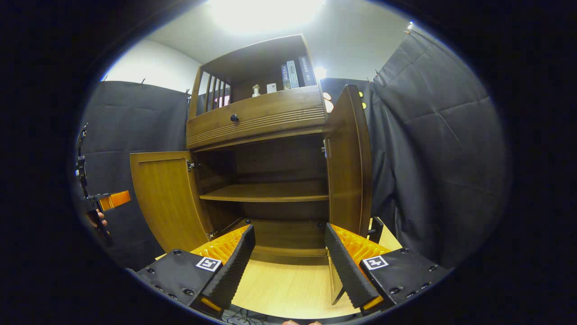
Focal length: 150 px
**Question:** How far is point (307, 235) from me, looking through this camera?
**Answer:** ~51.7 cm.

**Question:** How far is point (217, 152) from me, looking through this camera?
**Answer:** ~58.3 cm.

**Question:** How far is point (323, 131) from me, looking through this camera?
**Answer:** ~31.0 cm.

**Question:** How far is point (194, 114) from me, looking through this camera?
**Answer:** ~45.4 cm.

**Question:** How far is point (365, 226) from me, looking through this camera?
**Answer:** ~10.7 cm.

